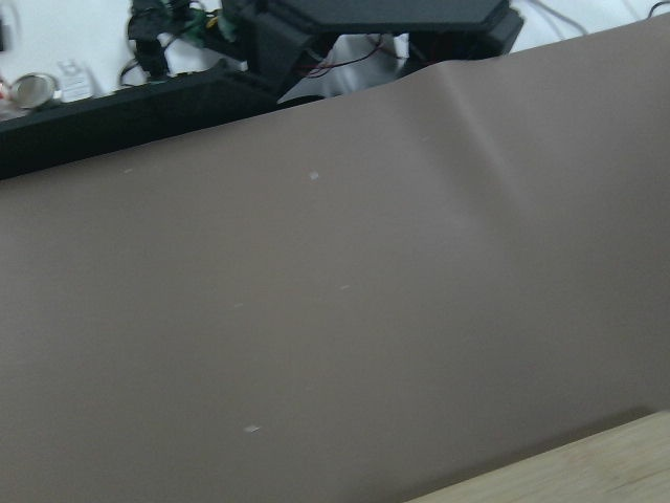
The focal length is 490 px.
The spot at pixel (251, 316) has a depth from the camera of 38 cm.
As for the spot at pixel (439, 108) and the spot at pixel (309, 414), the farther away is the spot at pixel (439, 108).
Measured point to point, the spot at pixel (439, 108) and the spot at pixel (251, 316) are 27 cm apart.
distance from the spot at pixel (309, 414) to the spot at pixel (3, 321) is roughly 24 cm
The camera sees the spot at pixel (640, 325) at a depth of 40 cm.
Seen from the camera, the spot at pixel (371, 435) lies at a depth of 36 cm.
The spot at pixel (501, 303) is at a depth of 40 cm.
